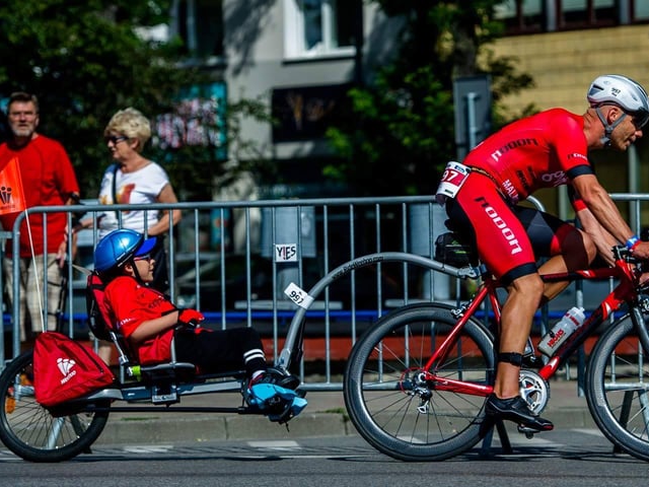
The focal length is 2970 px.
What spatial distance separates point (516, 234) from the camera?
13131 millimetres

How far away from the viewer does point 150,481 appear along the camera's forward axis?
12.4 meters

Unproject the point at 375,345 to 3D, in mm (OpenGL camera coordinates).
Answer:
(232, -462, -13467)

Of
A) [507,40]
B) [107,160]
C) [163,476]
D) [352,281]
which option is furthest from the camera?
[507,40]

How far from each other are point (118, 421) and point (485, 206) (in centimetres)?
468

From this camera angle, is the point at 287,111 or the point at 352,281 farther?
the point at 287,111

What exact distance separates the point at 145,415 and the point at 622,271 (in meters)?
5.47

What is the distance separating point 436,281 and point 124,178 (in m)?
2.56

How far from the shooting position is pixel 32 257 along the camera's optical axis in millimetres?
15934

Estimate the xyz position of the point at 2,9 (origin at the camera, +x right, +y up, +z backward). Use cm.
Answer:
(-416, 302, -3846)

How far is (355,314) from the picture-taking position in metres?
17.3

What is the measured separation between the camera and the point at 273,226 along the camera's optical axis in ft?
54.2

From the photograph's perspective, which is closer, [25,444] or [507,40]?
[25,444]

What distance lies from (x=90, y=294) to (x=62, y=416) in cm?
60

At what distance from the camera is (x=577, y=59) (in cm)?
4789

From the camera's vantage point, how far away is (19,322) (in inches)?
653

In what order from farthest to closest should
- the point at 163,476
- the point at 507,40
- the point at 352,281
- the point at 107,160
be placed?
the point at 507,40 > the point at 107,160 > the point at 352,281 > the point at 163,476

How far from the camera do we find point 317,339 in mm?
17408

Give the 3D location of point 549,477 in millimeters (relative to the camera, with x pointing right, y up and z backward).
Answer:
(938, -976, -12388)

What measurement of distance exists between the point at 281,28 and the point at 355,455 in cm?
4046

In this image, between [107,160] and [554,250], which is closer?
[554,250]

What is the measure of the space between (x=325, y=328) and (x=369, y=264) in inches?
113

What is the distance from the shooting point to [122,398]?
46.2 feet
